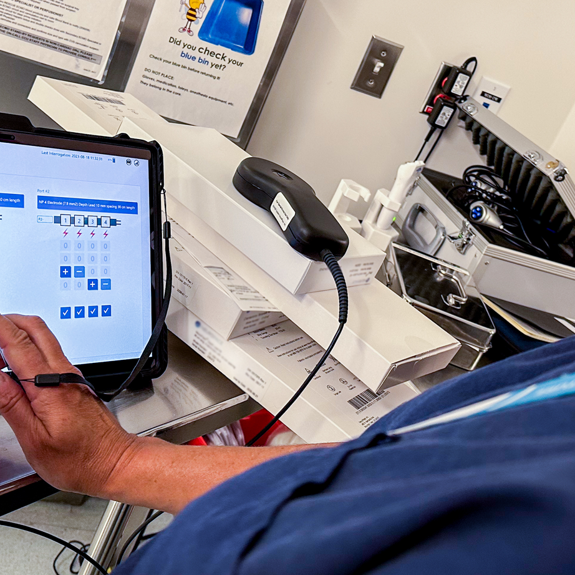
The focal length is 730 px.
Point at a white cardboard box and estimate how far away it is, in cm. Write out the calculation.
Position in the image: (370, 315)
Opposite edges: (169, 212), (442, 368)
Size in the image = √((442 − 169)² + (368 − 212)²) = 314 px
Actual size ≈ 31.3 cm
Distance = focal length × actual size / size in the image = 730 × 31.3 / 314 = 72.8 cm
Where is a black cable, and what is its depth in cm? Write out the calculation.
Position in the image: (326, 352)
Opposite edges: (252, 446), (343, 273)
Size in the image = √((343 − 252)² + (446 − 273)²) = 195 px
Actual size ≈ 18.3 cm
Distance = focal length × actual size / size in the image = 730 × 18.3 / 195 = 68.5 cm
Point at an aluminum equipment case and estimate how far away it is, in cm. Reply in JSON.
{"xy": [532, 201], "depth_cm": 122.1}
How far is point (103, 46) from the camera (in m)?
1.004
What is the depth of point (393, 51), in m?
1.236
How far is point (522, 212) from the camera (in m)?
1.248
